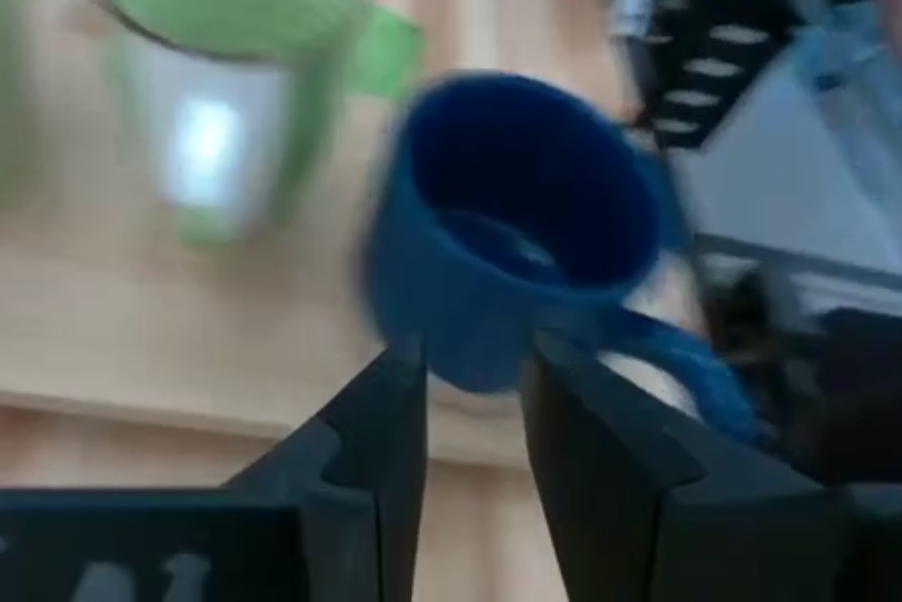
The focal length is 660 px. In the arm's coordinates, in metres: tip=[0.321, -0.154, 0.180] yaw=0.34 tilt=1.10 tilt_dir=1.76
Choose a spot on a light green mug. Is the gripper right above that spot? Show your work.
Light green mug: at (253, 35)
Going straight down, the gripper lands at: (318, 588)
Offset right in the image ≈ -0.059 m
Offset up in the image ≈ 0.181 m
Image right, in the arm's axes = (cos(yaw), sin(yaw)) = (cos(0.34), sin(0.34)) = (0.943, 0.333)
Image up, in the arm's axes = (-sin(yaw), cos(yaw)) = (-0.333, 0.943)
Move = offset right × image right + offset up × image up = -0.059 × (0.943, 0.333) + 0.181 × (-0.333, 0.943) = (-0.116, 0.151) m
New position = tip + move = (0.321, -0.154) + (-0.116, 0.151) = (0.205, -0.003) m
Length of the move = √((-0.116)² + 0.151²) = 0.190 m
Lined up (within 0.02 m)? 0.190 ≥ 0.02, so no
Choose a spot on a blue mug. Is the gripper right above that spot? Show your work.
Blue mug: at (513, 235)
Going straight down, the gripper lands at: (318, 588)
Offset right in the image ≈ 0.071 m
Offset up in the image ≈ 0.146 m
Image right, in the arm's axes = (cos(yaw), sin(yaw)) = (cos(0.34), sin(0.34)) = (0.943, 0.333)
Image up, in the arm's axes = (-sin(yaw), cos(yaw)) = (-0.333, 0.943)
Move = offset right × image right + offset up × image up = 0.071 × (0.943, 0.333) + 0.146 × (-0.333, 0.943) = (0.018, 0.161) m
New position = tip + move = (0.321, -0.154) + (0.018, 0.161) = (0.339, 0.007) m
Length of the move = √(0.018² + 0.161²) = 0.162 m
Lined up (within 0.02 m)? 0.162 ≥ 0.02, so no
